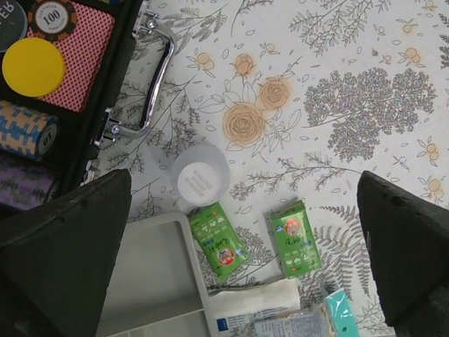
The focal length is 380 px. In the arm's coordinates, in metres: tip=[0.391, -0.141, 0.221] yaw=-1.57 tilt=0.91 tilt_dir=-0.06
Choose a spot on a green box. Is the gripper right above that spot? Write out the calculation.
Green box: at (300, 259)
Spot straight below the gripper: (227, 161)
Error right in the picture ≈ 0.069 m
Error up in the picture ≈ -0.091 m
Picture right, in the arm's axes = (cos(yaw), sin(yaw)) = (cos(-1.57), sin(-1.57)) = (0.001, -1.000)
Picture up, in the arm's axes = (-sin(yaw), cos(yaw)) = (1.000, 0.001)
Move = error right × picture right + error up × picture up = 0.069 × (0.001, -1.000) + (-0.091) × (1.000, 0.001) = (-0.091, -0.069) m
Goal = tip + move = (0.391, -0.141) + (-0.091, -0.069) = (0.300, -0.210) m
Distance to move = √((-0.091)² + (-0.069)²) = 0.114 m
Lined up (within 0.02 m)? 0.114 ≥ 0.02, so no
